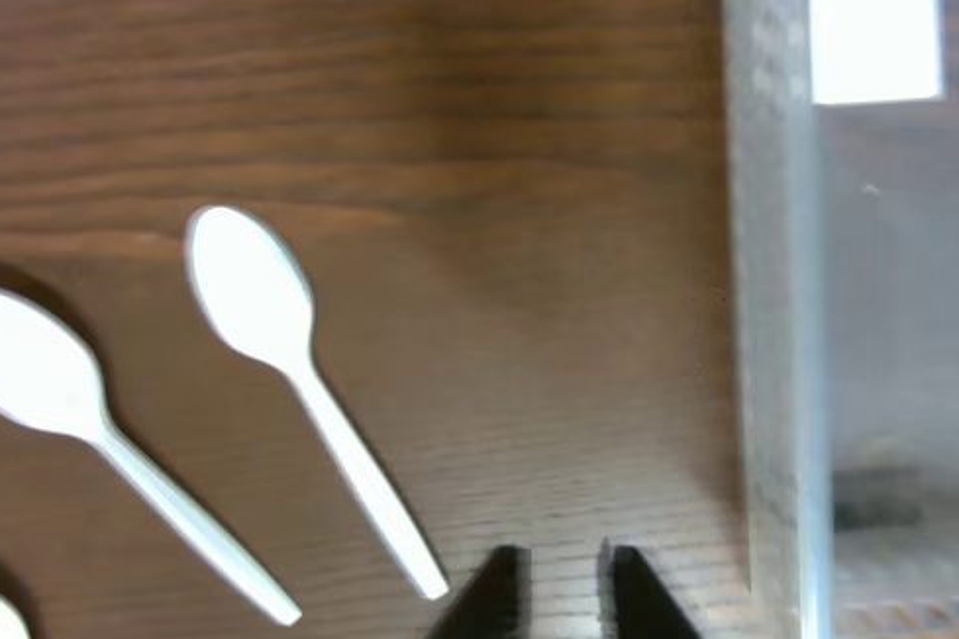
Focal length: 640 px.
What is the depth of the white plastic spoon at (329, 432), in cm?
24.0
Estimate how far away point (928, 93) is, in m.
0.238
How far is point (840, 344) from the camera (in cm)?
24.4
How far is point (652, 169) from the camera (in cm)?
23.9
